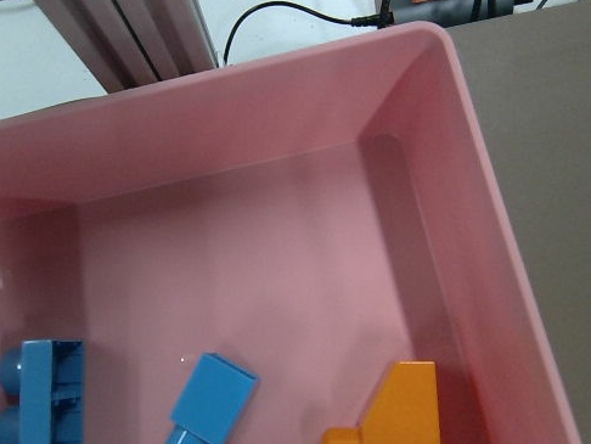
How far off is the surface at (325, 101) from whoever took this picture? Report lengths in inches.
11.8

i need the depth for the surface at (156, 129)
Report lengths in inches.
11.4

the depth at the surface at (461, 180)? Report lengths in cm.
26.3

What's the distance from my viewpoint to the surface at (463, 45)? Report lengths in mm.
362

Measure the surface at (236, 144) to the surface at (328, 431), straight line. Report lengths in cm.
16.4

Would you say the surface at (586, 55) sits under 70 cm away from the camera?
Yes

